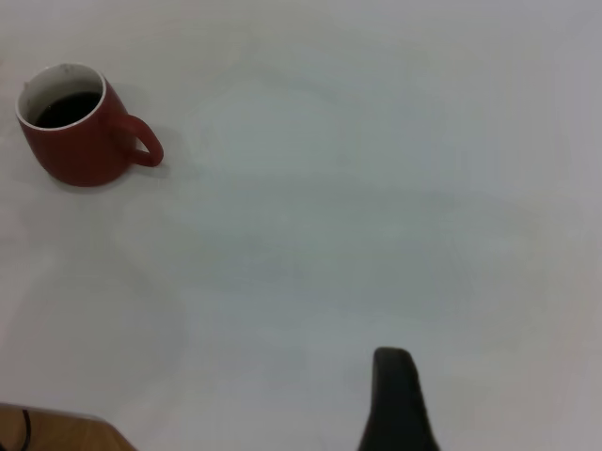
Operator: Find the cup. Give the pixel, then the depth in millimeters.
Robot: 81,151, 530 mm
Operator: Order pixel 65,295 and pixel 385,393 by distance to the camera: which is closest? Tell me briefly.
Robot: Looking at pixel 65,295 and pixel 385,393, the camera sits closer to pixel 385,393.
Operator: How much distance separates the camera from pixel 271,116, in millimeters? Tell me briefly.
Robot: The distance between the lens and pixel 271,116 is 626 mm.
